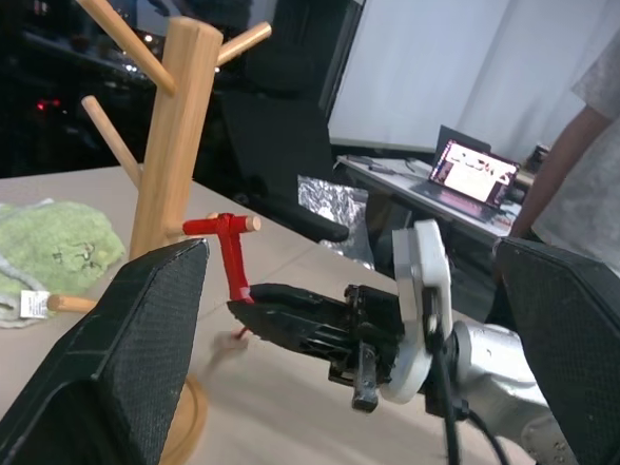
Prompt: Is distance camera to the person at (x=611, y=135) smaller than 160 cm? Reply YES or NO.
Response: YES

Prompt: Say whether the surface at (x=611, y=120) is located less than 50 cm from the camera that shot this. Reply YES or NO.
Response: NO

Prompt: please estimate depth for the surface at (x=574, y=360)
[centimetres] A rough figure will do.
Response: The surface at (x=574, y=360) sits about 7 cm away.

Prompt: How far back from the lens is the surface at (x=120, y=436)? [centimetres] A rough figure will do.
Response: Its depth is about 6 cm.

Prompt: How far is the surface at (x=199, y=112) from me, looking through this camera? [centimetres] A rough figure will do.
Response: I'd estimate 23 cm.

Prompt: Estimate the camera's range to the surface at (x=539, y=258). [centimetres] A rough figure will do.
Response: 8 cm from the camera.

